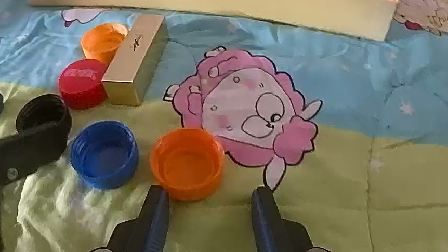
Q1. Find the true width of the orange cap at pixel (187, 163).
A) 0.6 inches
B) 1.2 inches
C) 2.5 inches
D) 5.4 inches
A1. B) 1.2 inches

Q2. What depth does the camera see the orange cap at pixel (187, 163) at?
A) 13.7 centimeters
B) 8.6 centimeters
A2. A) 13.7 centimeters

